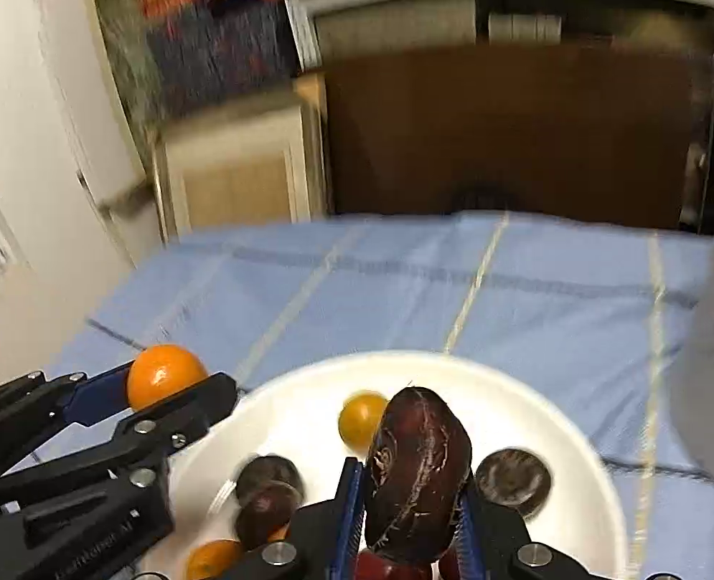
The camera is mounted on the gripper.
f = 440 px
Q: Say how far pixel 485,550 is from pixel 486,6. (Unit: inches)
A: 41.2 in.
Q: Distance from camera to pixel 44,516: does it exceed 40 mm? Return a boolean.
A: True
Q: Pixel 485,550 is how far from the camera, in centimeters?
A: 7.4 cm.
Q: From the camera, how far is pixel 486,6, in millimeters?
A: 814 mm.
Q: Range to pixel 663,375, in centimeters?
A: 25.0 cm.
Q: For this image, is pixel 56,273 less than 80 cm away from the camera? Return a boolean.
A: False
